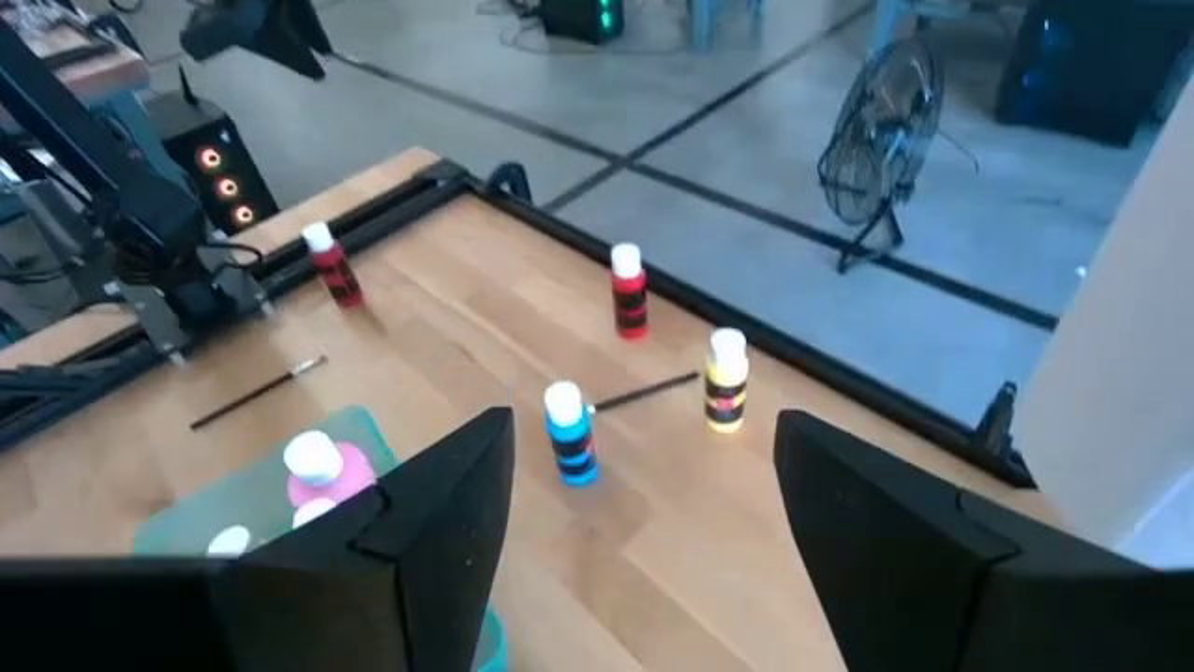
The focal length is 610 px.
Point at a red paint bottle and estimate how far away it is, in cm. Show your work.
Position in the image: (329, 258)
Endpoints: (312, 224), (353, 305)
Span in pixels = sqrt((353 - 312)^2 + (305 - 224)^2) = 91 px
Actual span ≈ 10.3 cm
Depth = focal length * actual span / span in pixels = 610 * 10.3 / 91 = 69.0 cm
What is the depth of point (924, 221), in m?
2.02
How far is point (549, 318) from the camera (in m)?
0.66
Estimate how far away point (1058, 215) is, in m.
1.97
